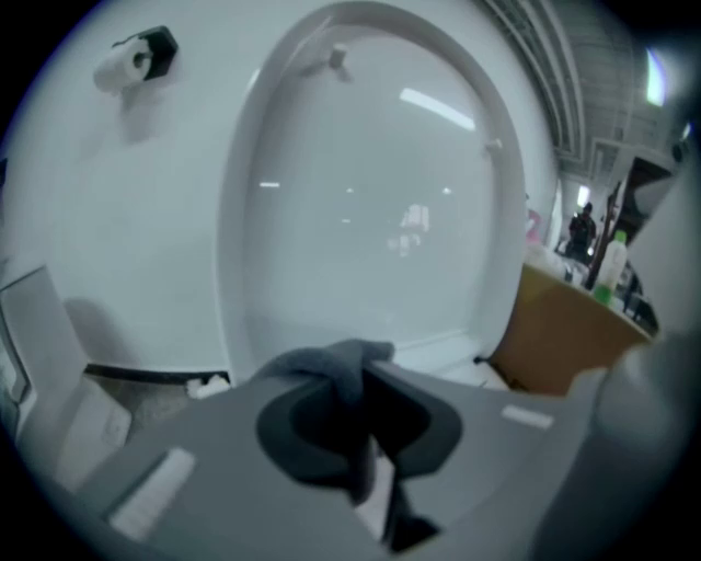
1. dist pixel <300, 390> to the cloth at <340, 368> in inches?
Approx. 0.9 inches
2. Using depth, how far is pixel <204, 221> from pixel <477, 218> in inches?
Approx. 21.0 inches
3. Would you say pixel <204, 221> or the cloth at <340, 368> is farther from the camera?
Pixel <204, 221>
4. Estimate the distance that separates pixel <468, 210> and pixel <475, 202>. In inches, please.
Approx. 0.9 inches
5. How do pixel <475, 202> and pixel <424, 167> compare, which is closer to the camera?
Pixel <424, 167>
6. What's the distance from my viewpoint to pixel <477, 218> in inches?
Approx. 8.0 inches
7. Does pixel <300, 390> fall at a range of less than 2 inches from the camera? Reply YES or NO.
NO
